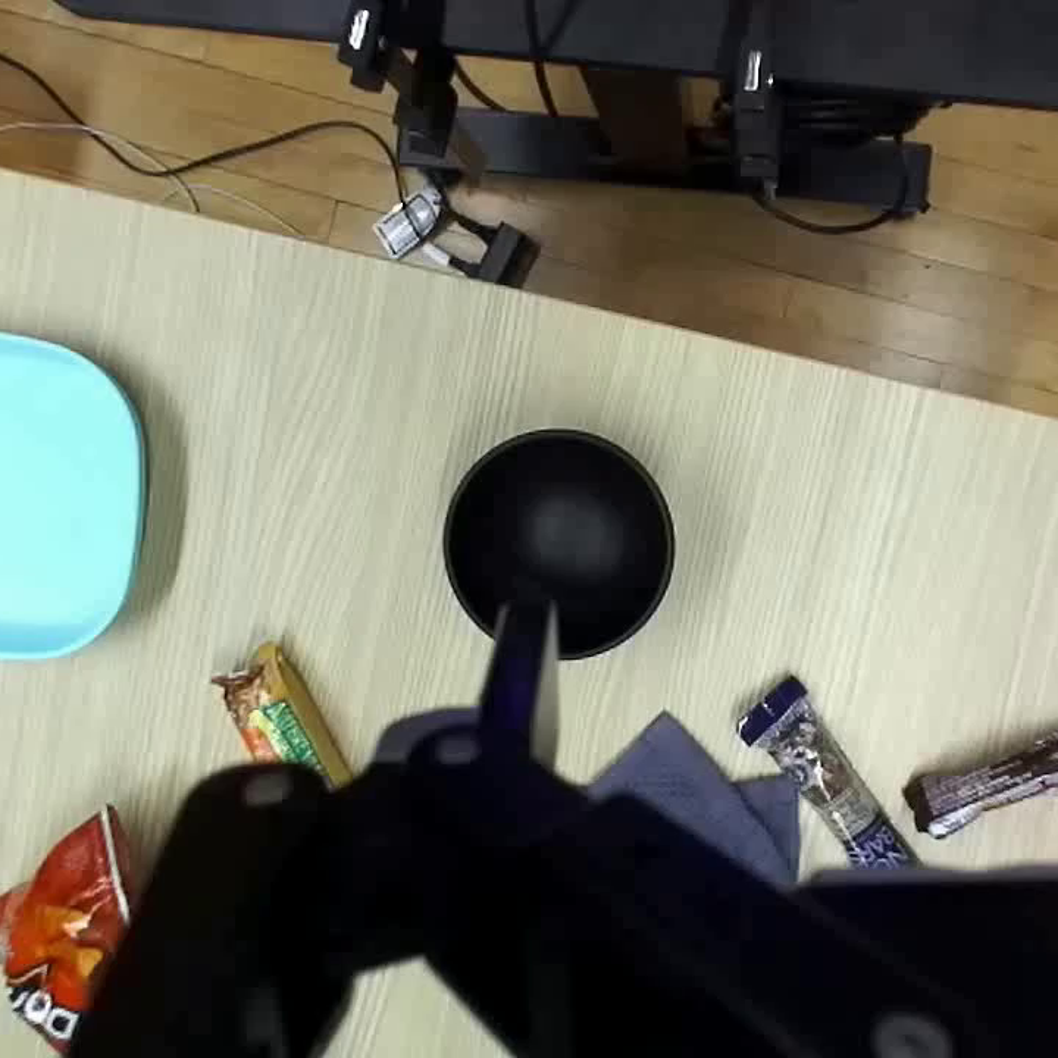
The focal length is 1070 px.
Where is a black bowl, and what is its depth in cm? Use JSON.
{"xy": [560, 506], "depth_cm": 60.6}
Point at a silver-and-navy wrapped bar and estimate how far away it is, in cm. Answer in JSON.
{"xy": [833, 773], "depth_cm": 61.0}
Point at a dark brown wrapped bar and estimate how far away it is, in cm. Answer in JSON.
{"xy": [1024, 773], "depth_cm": 59.7}
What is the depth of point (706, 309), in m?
1.30
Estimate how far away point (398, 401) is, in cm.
62.2
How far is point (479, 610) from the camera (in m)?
0.57
